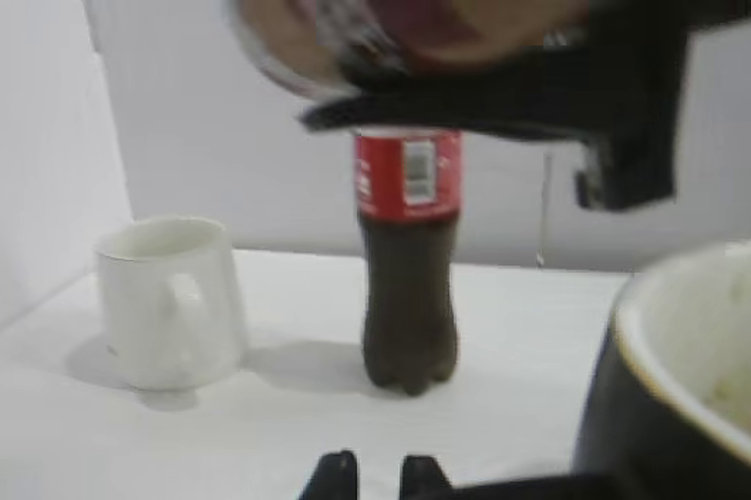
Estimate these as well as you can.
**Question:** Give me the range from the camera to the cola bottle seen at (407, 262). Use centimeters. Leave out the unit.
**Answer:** 40.1

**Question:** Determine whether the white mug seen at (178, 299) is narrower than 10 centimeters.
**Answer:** Yes.

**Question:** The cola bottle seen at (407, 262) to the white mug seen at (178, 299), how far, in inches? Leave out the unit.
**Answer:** 5.3

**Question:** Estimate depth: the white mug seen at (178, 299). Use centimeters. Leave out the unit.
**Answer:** 40.7

